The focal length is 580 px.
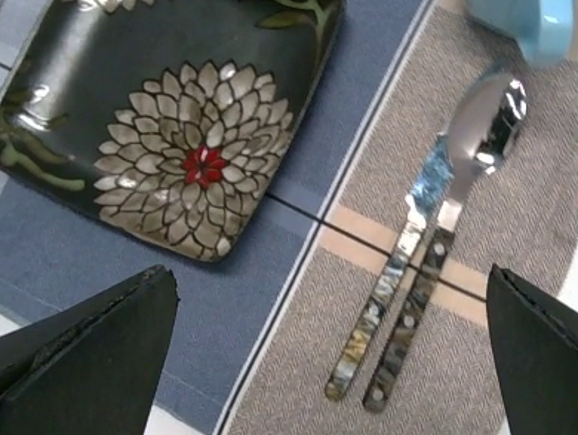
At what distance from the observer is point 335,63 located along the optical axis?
1.230 ft

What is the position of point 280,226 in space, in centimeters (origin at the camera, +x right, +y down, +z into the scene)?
(-0.4, 0.6, 36.7)

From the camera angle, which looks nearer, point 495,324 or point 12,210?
point 495,324

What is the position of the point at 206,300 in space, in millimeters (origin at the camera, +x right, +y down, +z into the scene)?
(-50, 52, 371)

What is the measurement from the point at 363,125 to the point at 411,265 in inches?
3.64

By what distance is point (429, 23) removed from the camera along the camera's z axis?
0.366 m

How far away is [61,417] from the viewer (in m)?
0.097

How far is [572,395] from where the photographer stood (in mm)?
88

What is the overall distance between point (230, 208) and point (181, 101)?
0.082 metres

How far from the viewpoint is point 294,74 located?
36.9 cm

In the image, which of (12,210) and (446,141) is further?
(12,210)

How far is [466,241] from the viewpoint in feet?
1.116

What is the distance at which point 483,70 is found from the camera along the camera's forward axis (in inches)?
13.92

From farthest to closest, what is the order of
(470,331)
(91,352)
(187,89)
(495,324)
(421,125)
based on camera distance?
(187,89) > (421,125) > (470,331) > (495,324) > (91,352)

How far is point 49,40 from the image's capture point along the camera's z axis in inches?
16.02

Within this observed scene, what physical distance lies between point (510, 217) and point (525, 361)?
0.786 feet

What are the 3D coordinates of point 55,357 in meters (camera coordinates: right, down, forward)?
(-0.036, 0.022, 0.094)

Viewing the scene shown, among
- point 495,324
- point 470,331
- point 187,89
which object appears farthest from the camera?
point 187,89

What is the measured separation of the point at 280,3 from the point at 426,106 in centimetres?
11.4

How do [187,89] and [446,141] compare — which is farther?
[187,89]

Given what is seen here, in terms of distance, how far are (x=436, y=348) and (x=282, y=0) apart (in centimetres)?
23.8

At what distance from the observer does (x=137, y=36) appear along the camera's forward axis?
0.402 m

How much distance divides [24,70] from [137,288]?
12.92 inches
